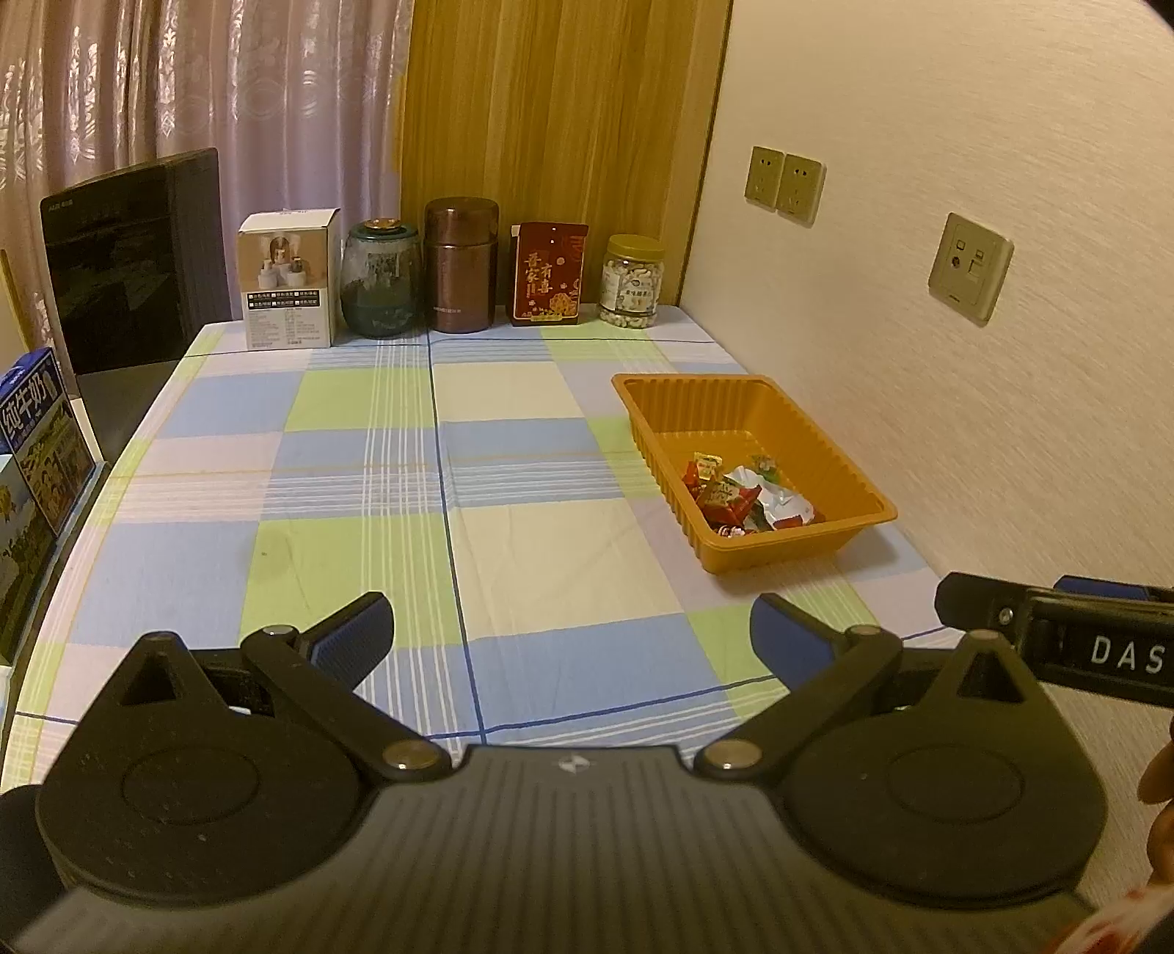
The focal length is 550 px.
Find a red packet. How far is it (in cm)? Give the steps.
Location: (548, 274)
Opposite edges: (510, 273), (582, 275)
Size in pixels = sqrt((582 - 510)^2 + (275 - 273)^2) = 72 px
Actual size ≈ 10.9 cm
Depth = focal length * actual size / size in pixels = 550 * 10.9 / 72 = 83.3 cm
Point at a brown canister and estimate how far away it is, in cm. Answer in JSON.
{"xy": [460, 265], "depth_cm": 74.2}
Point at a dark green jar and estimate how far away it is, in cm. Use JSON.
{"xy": [379, 279], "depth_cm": 71.2}
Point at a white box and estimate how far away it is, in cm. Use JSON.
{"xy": [287, 279], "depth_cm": 64.6}
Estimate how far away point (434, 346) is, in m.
0.759
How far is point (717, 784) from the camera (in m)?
0.054
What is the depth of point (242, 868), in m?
0.036
